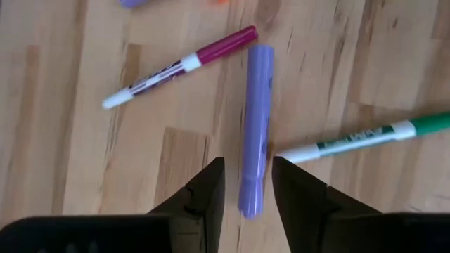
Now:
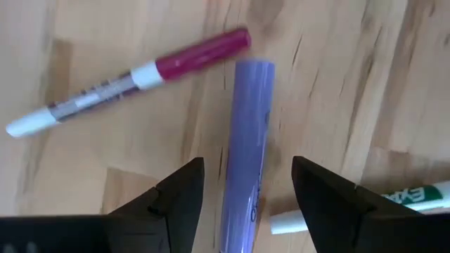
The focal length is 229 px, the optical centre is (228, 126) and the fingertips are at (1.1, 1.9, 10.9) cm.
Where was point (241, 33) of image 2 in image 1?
[251, 30]
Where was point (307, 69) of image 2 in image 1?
[297, 51]
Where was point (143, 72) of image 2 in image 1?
[189, 59]
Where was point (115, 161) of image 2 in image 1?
[170, 121]
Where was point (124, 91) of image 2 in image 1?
[175, 73]
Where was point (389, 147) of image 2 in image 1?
[359, 102]
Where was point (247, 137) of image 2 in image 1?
[258, 99]
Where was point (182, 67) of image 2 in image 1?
[214, 55]
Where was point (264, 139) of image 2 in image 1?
[270, 100]
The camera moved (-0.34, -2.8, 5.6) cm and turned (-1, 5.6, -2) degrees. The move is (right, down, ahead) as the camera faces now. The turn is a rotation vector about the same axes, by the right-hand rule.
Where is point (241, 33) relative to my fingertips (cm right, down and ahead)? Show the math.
Same point in image 1: (251, 30)
Lens distortion: small
With the camera's turn undone = (251, 30) rotated by (1, -5.6, 2) degrees = (232, 26)
Parallax in x = 232 - 241 = -9 px, too small to triangulate
Estimated depth ≈ 10.9 cm
Right of the camera = (x - centre x) * depth / focal length = (241 - 228) * 10.9 / 229 = 0.6 cm
Down from the camera = (y - centre y) * depth / focal length = (33 - 126) * 10.9 / 229 = -4.4 cm
Offset = (right, down, depth) - fingertips = (0.6, -4.4, 10.9) - (1.1, 1.9, 10.9) = (-0.5, -6.3, 0.0) cm
Between the fingers? no
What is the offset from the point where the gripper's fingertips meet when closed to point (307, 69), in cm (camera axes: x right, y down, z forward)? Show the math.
Same point in image 1: (297, 51)
Lens distortion: small
With the camera's turn undone = (297, 51) rotated by (1, -5.6, 2) degrees = (276, 50)
Parallax in x = 276 - 307 = -31 px
Pixels from centre = 276 - 228 = 48 px
Depth = (focal length * move right - pixels from centre * move ahead) / parallax = (229 * (-0.34) - 48 * 5.6) / (-31) = (-77.86 - 268.8) / (-31) = -346.66 / (-31) = 11.2 cm
Right of the camera = (x - centre x) * depth / focal length = (307 - 228) * 11.2 / 229 = 3.9 cm
Down from the camera = (y - centre y) * depth / focal length = (69 - 126) * 11.2 / 229 = -2.8 cm
Offset = (right, down, depth) - fingertips = (3.9, -2.8, 11.2) - (1.1, 1.9, 10.9) = (2.8, -4.7, 0.3) cm
Between the fingers? no
